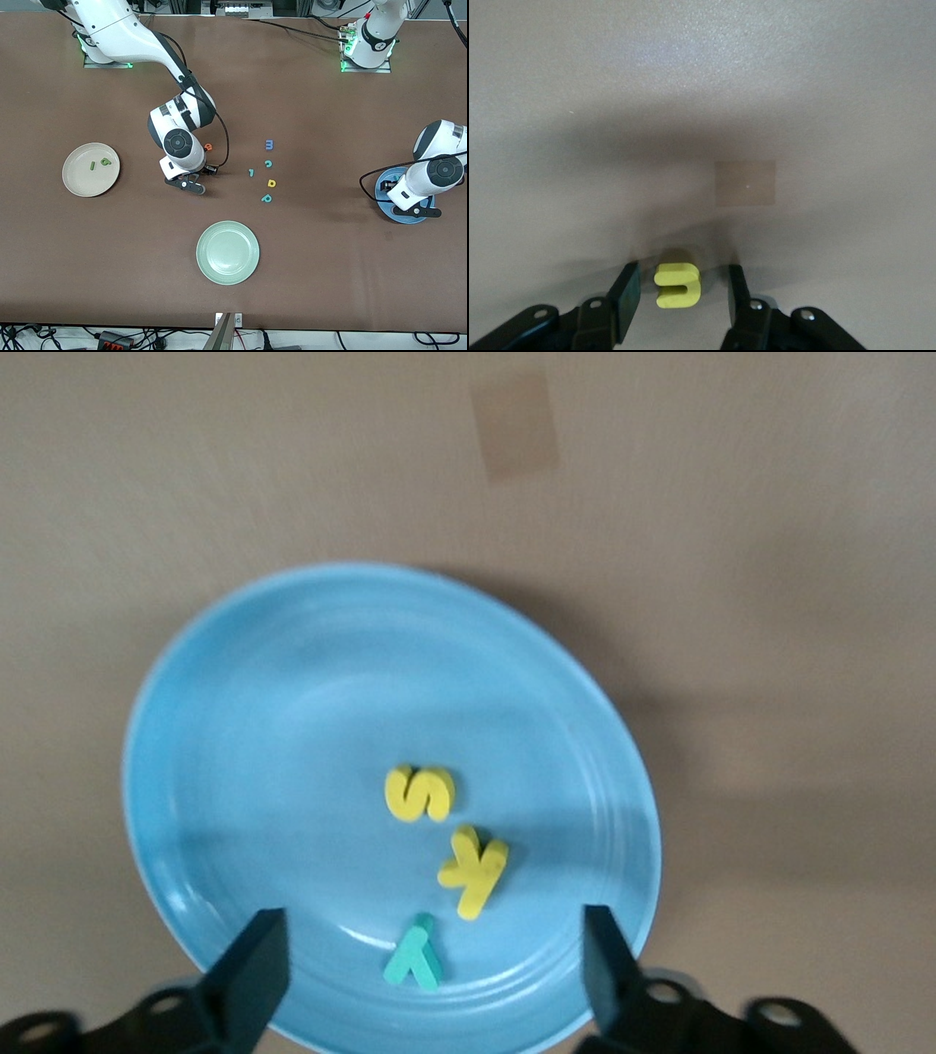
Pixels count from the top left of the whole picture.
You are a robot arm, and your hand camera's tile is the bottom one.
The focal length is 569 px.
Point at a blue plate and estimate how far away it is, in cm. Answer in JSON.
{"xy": [264, 718], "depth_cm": 21.4}
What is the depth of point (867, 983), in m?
0.204
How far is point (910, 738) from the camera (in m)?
0.180
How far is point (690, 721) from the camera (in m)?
0.192
